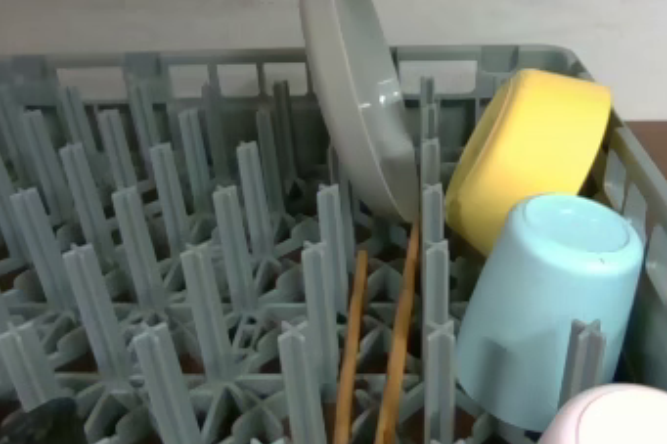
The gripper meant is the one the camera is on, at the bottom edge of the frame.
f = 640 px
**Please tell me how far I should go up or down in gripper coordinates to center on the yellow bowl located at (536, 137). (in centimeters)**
Move the gripper 3.5cm down.

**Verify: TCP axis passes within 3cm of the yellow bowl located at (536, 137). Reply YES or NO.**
NO.

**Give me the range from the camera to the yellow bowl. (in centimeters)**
Looks like 31.0cm.

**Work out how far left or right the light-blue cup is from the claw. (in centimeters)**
Estimate: 6.1cm right.

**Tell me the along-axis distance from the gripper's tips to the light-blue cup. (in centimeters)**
Approx. 13.5cm.

